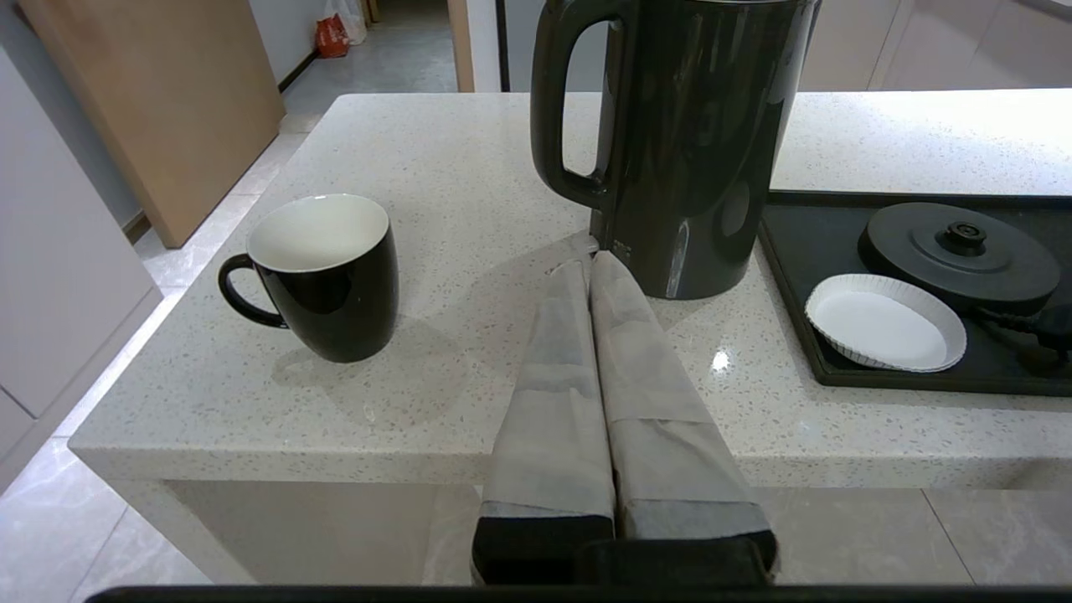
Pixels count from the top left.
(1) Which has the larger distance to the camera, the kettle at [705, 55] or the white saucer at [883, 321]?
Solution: the white saucer
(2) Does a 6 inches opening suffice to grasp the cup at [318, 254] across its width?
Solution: yes
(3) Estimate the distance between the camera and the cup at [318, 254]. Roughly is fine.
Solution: 14 inches
